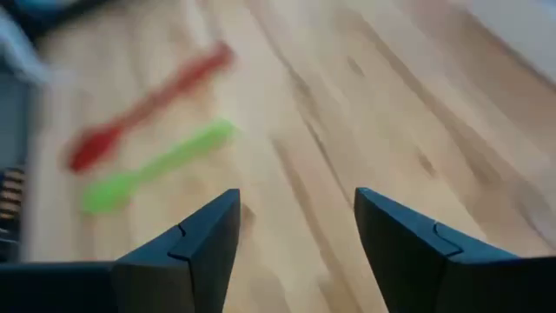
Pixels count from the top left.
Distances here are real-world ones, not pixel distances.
- distance the spot at (457,206) to the spot at (360,147): 10.1 cm.
- distance the spot at (140,17) to the spot at (509,60): 55.2 cm.
- distance the spot at (478,38) to the spot at (265,284): 35.4 cm.
- shallower of the spot at (360,147) and the spot at (433,267): The spot at (433,267).
- farther item, the spot at (265,284) vs the spot at (478,38): The spot at (478,38).
